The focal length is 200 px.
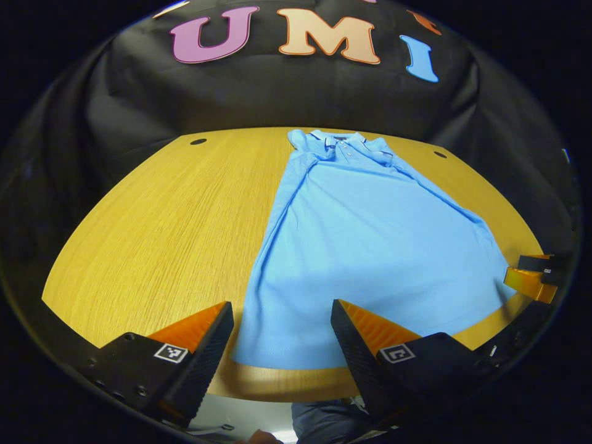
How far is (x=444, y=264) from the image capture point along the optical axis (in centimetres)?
18.6

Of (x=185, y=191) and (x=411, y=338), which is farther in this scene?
(x=185, y=191)

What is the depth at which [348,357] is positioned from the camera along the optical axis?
0.09 meters

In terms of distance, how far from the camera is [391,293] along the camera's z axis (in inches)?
6.44

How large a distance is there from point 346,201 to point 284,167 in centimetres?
14.7

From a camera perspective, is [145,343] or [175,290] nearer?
[145,343]

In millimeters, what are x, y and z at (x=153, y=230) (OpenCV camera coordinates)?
(-192, 13, 215)

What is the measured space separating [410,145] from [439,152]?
148 millimetres

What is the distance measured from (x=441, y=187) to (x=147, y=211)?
21.93 inches

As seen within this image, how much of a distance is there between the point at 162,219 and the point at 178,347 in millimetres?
229

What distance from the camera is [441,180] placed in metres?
0.36

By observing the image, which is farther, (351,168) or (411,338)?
(351,168)

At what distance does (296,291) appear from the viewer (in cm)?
16.7

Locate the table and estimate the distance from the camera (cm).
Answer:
(149, 227), 21.9 cm

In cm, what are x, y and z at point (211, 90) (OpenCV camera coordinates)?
(-26.7, -49.3, 46.6)

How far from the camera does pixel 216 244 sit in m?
0.21

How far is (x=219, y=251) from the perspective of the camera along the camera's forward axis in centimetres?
19.8

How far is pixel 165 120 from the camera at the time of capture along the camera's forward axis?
0.51 metres
